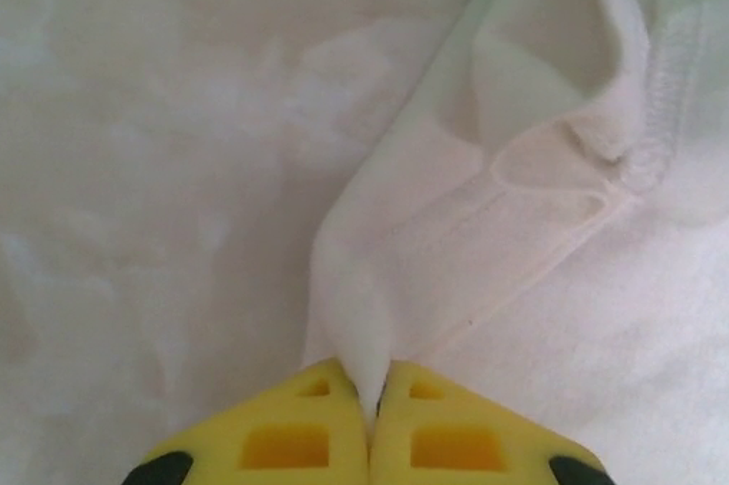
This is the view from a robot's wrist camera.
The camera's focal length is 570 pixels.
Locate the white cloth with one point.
389,269
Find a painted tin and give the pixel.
Not found
